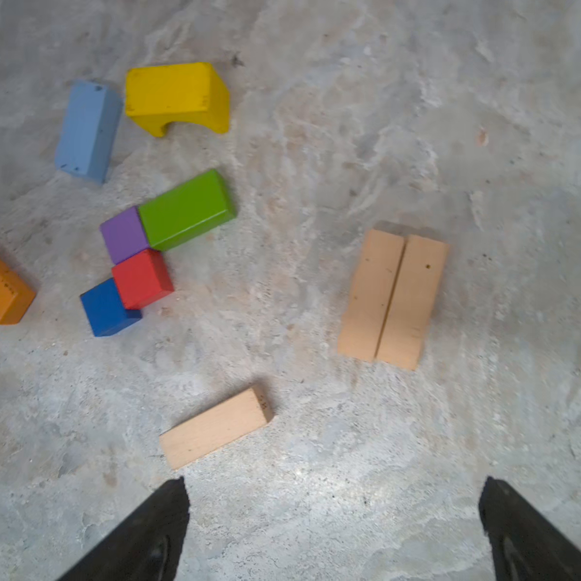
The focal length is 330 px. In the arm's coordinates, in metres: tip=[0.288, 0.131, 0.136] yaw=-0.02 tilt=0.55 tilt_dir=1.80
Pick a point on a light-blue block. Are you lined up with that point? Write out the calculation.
Light-blue block: pixel (95, 105)
Spot straight below the gripper: (357, 405)
Error right in the image ≈ -0.180 m
Error up in the image ≈ 0.196 m
Image right, in the arm's axes = (cos(yaw), sin(yaw)) = (cos(-0.02), sin(-0.02)) = (1.000, -0.020)
Image up, in the arm's axes = (-sin(yaw), cos(yaw)) = (0.020, 1.000)
Move = error right * image right + error up * image up = -0.180 * (1.000, -0.020) + 0.196 * (0.020, 1.000) = (-0.176, 0.200) m
Target = tip + move = (0.288, 0.131) + (-0.176, 0.200) = (0.112, 0.331) m
Length of the move = sqrt((-0.176)^2 + 0.200^2) = 0.266 m
Lined up (within 0.02 m)? 0.266 >= 0.02, so no
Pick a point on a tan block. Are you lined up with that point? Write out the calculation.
Tan block: pixel (383, 247)
Spot straight below the gripper: (357, 405)
Error right in the image ≈ 0.018 m
Error up in the image ≈ 0.094 m
Image right, in the arm's axes = (cos(yaw), sin(yaw)) = (cos(-0.02), sin(-0.02)) = (1.000, -0.020)
Image up, in the arm's axes = (-sin(yaw), cos(yaw)) = (0.020, 1.000)
Move = error right * image right + error up * image up = 0.018 * (1.000, -0.020) + 0.094 * (0.020, 1.000) = (0.020, 0.094) m
Target = tip + move = (0.288, 0.131) + (0.020, 0.094) = (0.308, 0.225) m
Length of the move = sqrt(0.020^2 + 0.094^2) = 0.096 m
Lined up (within 0.02 m)? 0.096 >= 0.02, so no
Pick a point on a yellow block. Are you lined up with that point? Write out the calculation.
Yellow block: pixel (173, 93)
Spot straight below the gripper: (357, 405)
Error right in the image ≈ -0.112 m
Error up in the image ≈ 0.188 m
Image right, in the arm's axes = (cos(yaw), sin(yaw)) = (cos(-0.02), sin(-0.02)) = (1.000, -0.020)
Image up, in the arm's axes = (-sin(yaw), cos(yaw)) = (0.020, 1.000)
Move = error right * image right + error up * image up = -0.112 * (1.000, -0.020) + 0.188 * (0.020, 1.000) = (-0.108, 0.190) m
Target = tip + move = (0.288, 0.131) + (-0.108, 0.190) = (0.180, 0.321) m
Length of the move = sqrt((-0.108)^2 + 0.190^2) = 0.219 m
Lined up (within 0.02 m)? 0.219 >= 0.02, so no
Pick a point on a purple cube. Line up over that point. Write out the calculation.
Purple cube: pixel (124, 235)
Spot straight below the gripper: (357, 405)
Error right in the image ≈ -0.158 m
Error up in the image ≈ 0.110 m
Image right, in the arm's axes = (cos(yaw), sin(yaw)) = (cos(-0.02), sin(-0.02)) = (1.000, -0.020)
Image up, in the arm's axes = (-sin(yaw), cos(yaw)) = (0.020, 1.000)
Move = error right * image right + error up * image up = -0.158 * (1.000, -0.020) + 0.110 * (0.020, 1.000) = (-0.156, 0.113) m
Target = tip + move = (0.288, 0.131) + (-0.156, 0.113) = (0.132, 0.244) m
Length of the move = sqrt((-0.156)^2 + 0.113^2) = 0.193 m
Lined up before moving (within 0.02 m)? 0.193 >= 0.02, so no
